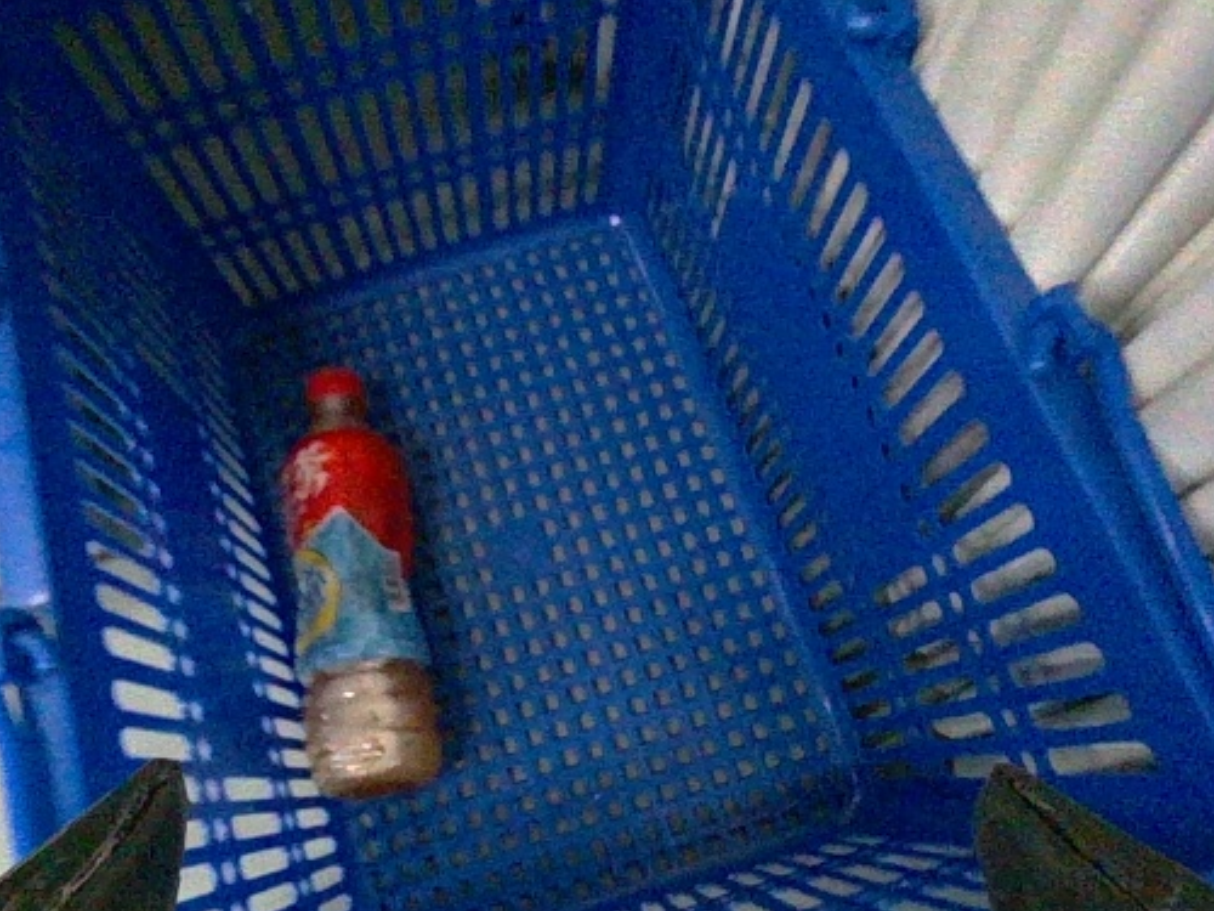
### Let's figure out how wide the drink at column 372, row 717 is. Report lengths in centimetres. Return JSON.
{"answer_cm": 5.4}

### Where along the depth axis is the drink at column 372, row 717, counting from the camera (centimetres)? Return JSON.
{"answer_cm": 44.9}

### Find the distance between the blue basket at column 802, row 533 and the camera. Report lengths in centimetres. Return JSON.
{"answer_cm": 48.8}

